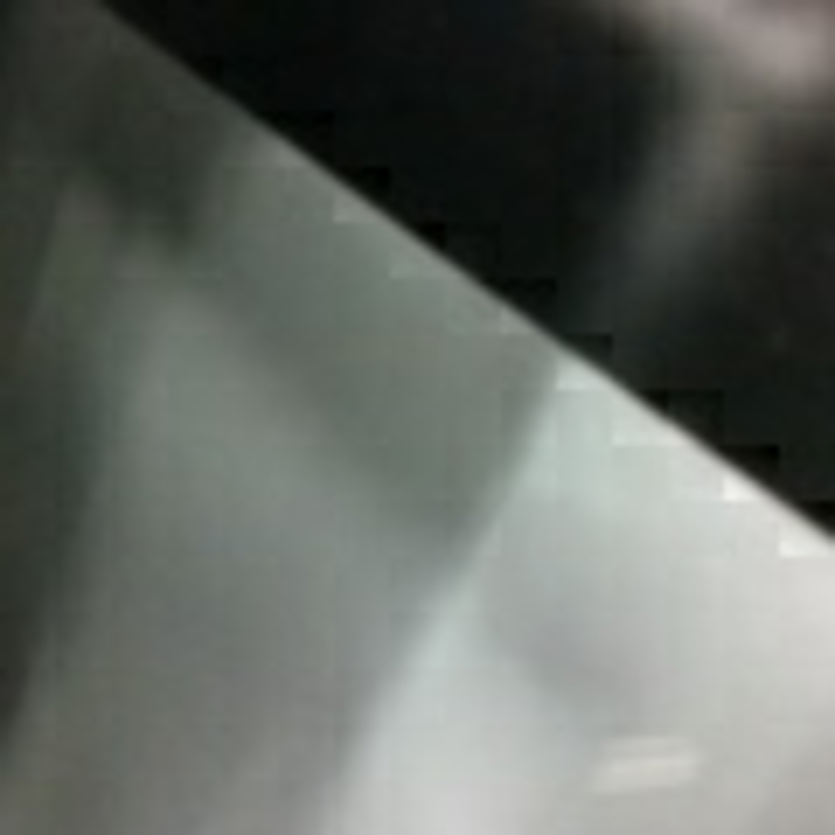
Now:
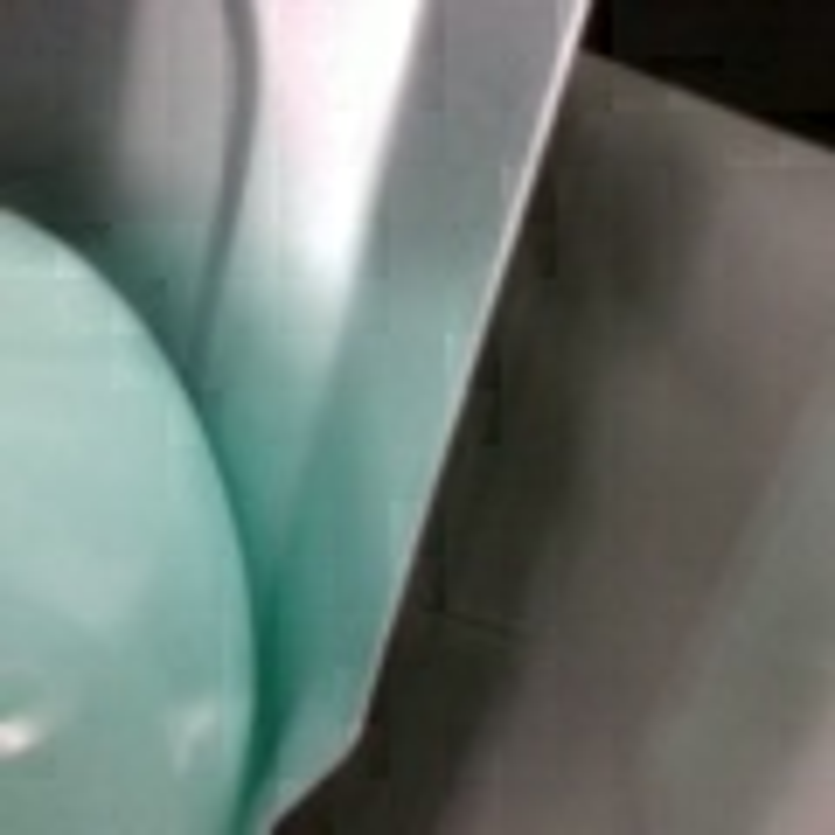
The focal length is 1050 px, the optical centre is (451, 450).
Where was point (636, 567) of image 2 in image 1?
[138, 633]
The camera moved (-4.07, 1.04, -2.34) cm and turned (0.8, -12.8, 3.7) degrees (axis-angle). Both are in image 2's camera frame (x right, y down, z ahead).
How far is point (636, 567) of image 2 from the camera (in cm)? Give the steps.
Same point in image 1: (138, 633)
Lens distortion: small
Corrected for the turn = (138, 633) rotated by (-0.8, 12.8, -3.7) degrees = (393, 653)
Parallax in x = 393 - 636 = -243 px
Pixels from centre = 393 - 451 = -58 px
Depth = (focal length * move right - pixels from centre * move ahead) / parallax = (1050 * (-4.07) - (-58) * (-2.34)) / (-243) = (-4273.5 - 135.72) / (-243) = -4409.22 / (-243) = 18.1 cm
